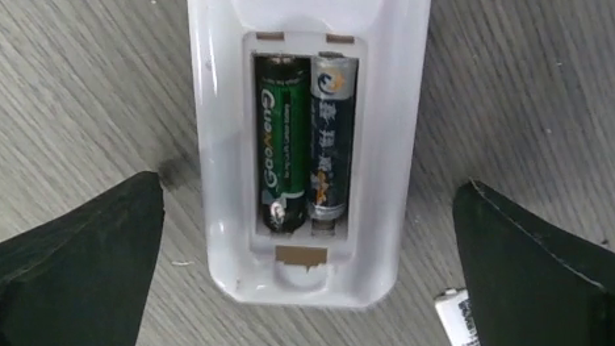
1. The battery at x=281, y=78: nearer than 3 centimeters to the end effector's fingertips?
No.
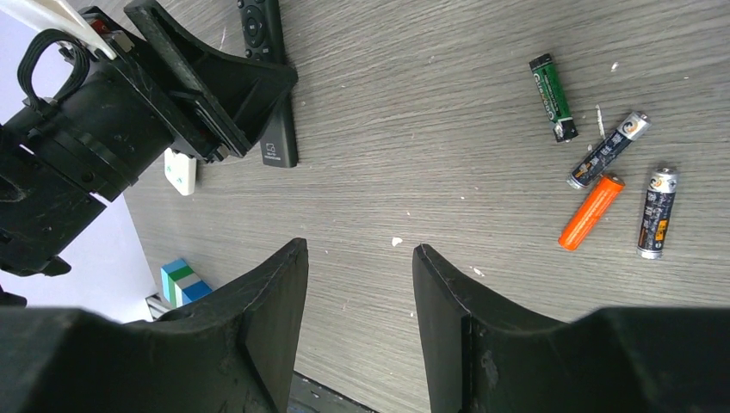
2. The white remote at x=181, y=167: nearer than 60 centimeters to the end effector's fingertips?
Yes.
